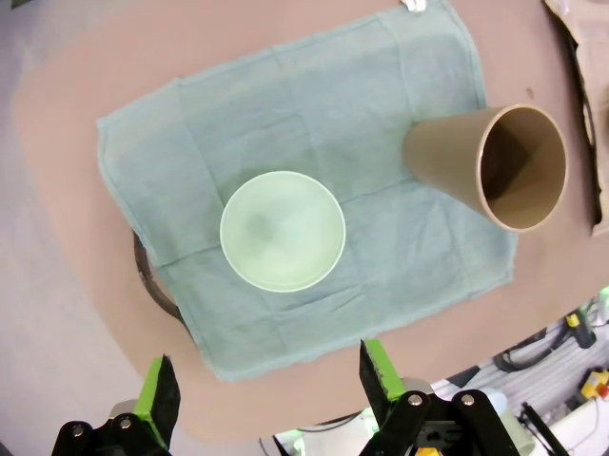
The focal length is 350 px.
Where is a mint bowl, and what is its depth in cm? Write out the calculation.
Position in the image: (283, 231)
Edge pixels: (220, 232), (345, 232)
Span in the image = 345 − 220 = 125 px
True span ≈ 11.7 cm
Depth = focal length × true span ÷ span in the image = 350 × 11.7 ÷ 125 = 32.8 cm
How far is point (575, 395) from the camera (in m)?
0.71
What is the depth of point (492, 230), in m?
0.36
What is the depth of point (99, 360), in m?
1.42
